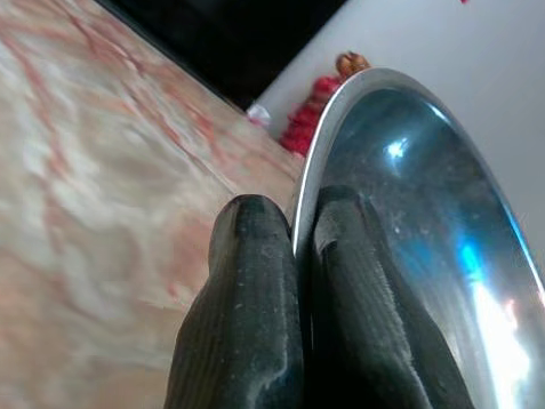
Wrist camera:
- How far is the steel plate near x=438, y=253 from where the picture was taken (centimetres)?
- The steel plate near x=438, y=253 sits about 20.5 centimetres away.
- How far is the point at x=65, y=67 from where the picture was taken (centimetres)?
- 45.9 centimetres, roughly.
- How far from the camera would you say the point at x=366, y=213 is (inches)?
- Looks like 3.4 inches.
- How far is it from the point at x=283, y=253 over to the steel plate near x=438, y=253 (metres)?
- Just about 0.150 metres.
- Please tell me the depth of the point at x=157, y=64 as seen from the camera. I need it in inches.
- Estimated at 27.9 inches.
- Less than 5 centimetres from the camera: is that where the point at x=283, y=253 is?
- No
